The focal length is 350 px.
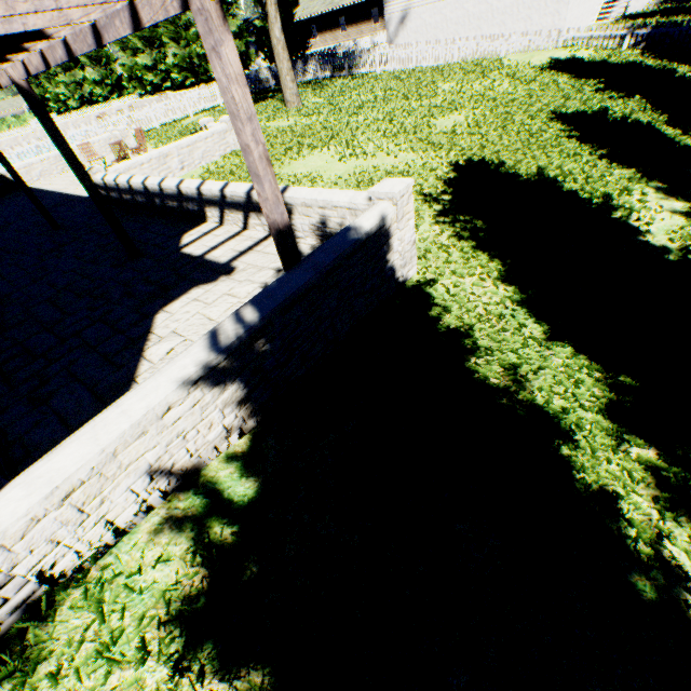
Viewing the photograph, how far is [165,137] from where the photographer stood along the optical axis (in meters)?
18.8

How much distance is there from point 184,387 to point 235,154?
11.7 m

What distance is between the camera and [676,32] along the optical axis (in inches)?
532

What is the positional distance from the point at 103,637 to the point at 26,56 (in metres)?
6.58

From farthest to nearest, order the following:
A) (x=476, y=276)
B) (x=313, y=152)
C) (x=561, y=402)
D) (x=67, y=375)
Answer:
(x=313, y=152) > (x=476, y=276) > (x=67, y=375) > (x=561, y=402)

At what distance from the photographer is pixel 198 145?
11844 mm

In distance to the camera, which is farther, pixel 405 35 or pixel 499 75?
pixel 405 35

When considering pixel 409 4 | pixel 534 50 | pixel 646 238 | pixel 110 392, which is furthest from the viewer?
pixel 409 4

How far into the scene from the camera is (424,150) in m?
9.77

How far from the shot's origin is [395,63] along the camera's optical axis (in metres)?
22.5

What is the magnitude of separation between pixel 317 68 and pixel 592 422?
98.0ft

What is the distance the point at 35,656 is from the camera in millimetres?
2137

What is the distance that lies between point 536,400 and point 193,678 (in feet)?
12.5

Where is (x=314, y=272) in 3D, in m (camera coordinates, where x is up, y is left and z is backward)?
(0.76, 0.32, -3.61)

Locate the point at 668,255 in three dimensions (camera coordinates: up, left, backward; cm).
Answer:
(154, -554, -591)

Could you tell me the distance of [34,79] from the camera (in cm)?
5431

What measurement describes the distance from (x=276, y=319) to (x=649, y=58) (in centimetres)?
1996

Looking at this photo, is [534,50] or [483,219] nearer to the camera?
[483,219]

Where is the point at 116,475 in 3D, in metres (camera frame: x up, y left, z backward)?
(-0.97, 1.71, -2.58)

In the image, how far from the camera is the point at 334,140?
11602 millimetres

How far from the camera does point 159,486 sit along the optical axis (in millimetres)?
2910

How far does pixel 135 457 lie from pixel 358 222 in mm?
3283

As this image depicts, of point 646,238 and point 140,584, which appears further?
point 646,238
